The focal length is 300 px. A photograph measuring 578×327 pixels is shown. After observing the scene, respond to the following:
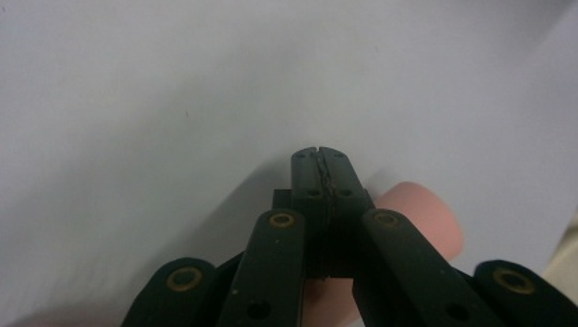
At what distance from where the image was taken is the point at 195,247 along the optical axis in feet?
0.358

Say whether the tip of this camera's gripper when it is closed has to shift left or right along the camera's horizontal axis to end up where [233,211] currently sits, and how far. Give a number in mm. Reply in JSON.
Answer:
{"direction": "left", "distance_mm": 31}

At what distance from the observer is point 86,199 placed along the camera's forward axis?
10.7 centimetres

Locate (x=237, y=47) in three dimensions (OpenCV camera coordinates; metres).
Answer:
(-0.022, -0.051, 0.129)

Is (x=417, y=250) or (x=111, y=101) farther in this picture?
(x=111, y=101)

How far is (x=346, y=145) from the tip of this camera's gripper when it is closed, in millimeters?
25

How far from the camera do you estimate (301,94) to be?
0.422ft

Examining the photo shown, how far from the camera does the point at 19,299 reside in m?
0.098

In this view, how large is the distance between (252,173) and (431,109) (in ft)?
0.286

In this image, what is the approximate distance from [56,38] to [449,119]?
172 millimetres

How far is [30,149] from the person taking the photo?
10.8 centimetres

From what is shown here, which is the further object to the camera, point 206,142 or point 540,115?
point 540,115

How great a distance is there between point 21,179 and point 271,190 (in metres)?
0.090

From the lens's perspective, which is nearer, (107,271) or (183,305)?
(183,305)

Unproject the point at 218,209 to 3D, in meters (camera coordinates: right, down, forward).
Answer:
(-0.027, 0.017, 0.113)

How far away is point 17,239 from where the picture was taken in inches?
3.99

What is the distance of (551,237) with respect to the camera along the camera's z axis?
0.431ft

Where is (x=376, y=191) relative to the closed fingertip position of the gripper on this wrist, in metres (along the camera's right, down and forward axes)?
(0.027, 0.004, 0.010)

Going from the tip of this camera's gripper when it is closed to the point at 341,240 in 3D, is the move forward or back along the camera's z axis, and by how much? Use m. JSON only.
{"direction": "back", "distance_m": 0.034}

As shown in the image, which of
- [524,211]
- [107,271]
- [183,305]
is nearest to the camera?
[183,305]

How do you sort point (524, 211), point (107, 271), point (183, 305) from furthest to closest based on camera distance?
point (524, 211), point (107, 271), point (183, 305)

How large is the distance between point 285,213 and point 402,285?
32 mm

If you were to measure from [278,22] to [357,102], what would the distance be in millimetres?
51

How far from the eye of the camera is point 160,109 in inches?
4.65

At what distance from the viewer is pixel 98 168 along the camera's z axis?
11.0cm

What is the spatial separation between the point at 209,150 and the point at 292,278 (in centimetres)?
7.5

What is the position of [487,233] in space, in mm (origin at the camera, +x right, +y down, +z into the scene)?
(86, 30, 127)
